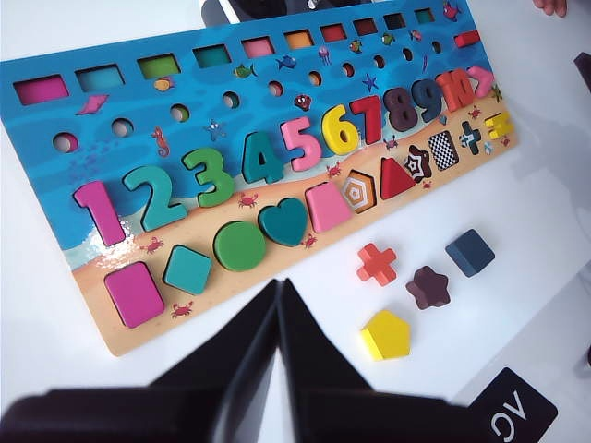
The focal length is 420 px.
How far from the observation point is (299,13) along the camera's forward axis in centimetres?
33.8

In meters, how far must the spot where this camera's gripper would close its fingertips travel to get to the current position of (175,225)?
0.15

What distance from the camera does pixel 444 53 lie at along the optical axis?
1.384ft

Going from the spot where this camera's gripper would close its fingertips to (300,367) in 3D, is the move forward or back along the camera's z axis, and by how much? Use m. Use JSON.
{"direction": "back", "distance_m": 0.050}

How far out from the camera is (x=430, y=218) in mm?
379

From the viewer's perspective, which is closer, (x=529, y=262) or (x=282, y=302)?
(x=282, y=302)

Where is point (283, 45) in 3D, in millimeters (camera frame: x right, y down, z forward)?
(-14, -139, 327)

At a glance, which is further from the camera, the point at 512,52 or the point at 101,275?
the point at 512,52

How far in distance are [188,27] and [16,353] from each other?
0.821 ft

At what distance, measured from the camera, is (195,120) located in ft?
0.93

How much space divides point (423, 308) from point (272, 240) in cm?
13.4

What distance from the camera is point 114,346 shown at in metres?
0.24

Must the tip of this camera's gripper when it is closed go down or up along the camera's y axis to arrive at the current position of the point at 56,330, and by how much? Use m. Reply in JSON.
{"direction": "down", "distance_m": 0.040}

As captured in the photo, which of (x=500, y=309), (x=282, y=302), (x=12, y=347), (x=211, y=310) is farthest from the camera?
(x=500, y=309)

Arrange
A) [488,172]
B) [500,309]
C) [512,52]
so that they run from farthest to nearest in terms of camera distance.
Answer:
[512,52] > [488,172] > [500,309]

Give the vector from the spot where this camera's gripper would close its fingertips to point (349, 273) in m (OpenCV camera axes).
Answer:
(0.043, 0.019, 0.187)

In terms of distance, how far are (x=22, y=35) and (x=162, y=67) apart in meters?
0.09

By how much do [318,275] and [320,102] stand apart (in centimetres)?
13.8

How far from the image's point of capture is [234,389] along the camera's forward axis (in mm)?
89

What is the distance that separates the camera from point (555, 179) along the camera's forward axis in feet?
1.55

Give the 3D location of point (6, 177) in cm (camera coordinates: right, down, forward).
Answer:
(-16.9, -2.6, 23.9)

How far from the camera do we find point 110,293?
24.3 cm

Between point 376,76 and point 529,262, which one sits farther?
point 529,262

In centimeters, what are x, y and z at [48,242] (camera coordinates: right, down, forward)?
(-14.5, 1.1, 24.0)

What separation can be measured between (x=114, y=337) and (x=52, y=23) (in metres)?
0.21

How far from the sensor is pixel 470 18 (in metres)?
0.45

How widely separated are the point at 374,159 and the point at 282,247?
4.69 inches
